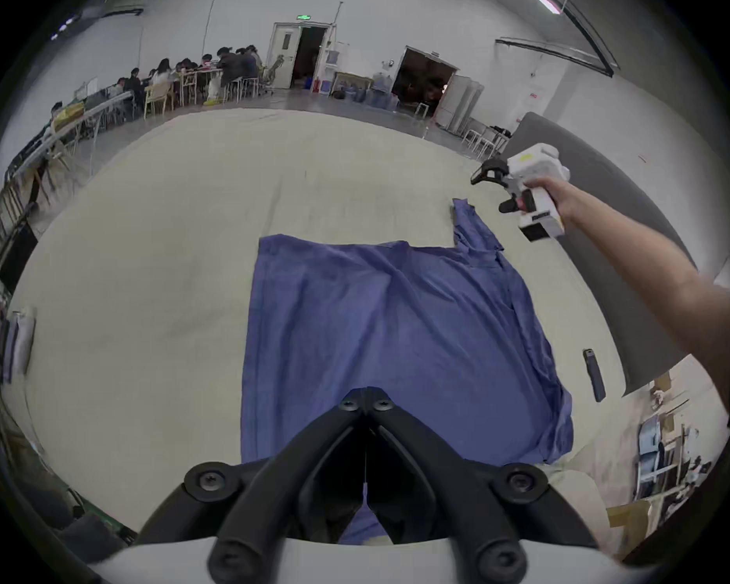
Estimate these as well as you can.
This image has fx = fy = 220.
Prompt: the depth at the spot at pixel [316, 401]?
Response: ~0.211 metres

Prompt: Tell me which of the spot at pixel [326, 341] and the spot at pixel [401, 248] is more distant from the lens.
Response: the spot at pixel [401, 248]

Prompt: From the camera's viewpoint, is the spot at pixel [187, 232] closer in than the spot at pixel [318, 98]? Reply YES or NO.
Response: YES

Prompt: Could you work out the distance between the spot at pixel [375, 113] and the spot at pixel [318, 98]?
Response: ~1.472 metres

